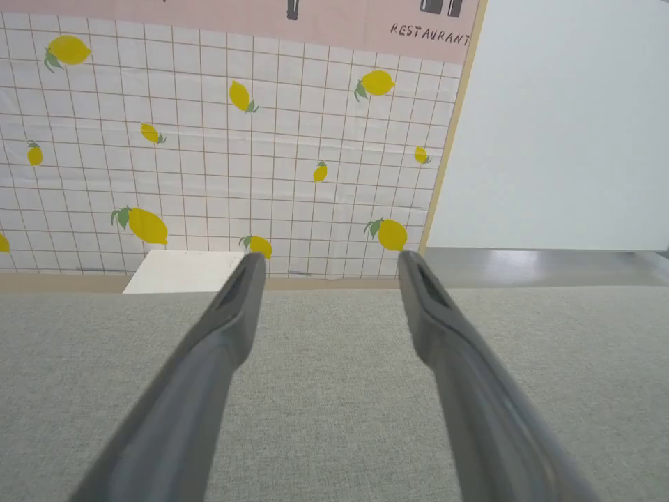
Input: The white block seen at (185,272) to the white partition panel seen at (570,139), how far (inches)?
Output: about 45.9 inches
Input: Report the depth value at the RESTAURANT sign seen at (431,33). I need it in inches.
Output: about 26.9 inches
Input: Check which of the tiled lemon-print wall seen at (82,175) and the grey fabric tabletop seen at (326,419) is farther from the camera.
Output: the tiled lemon-print wall
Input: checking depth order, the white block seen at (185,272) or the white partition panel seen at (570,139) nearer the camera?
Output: the white block
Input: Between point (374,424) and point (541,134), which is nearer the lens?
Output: point (374,424)
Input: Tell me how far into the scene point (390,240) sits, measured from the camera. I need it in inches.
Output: about 35.2 inches
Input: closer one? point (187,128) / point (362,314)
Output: point (362,314)
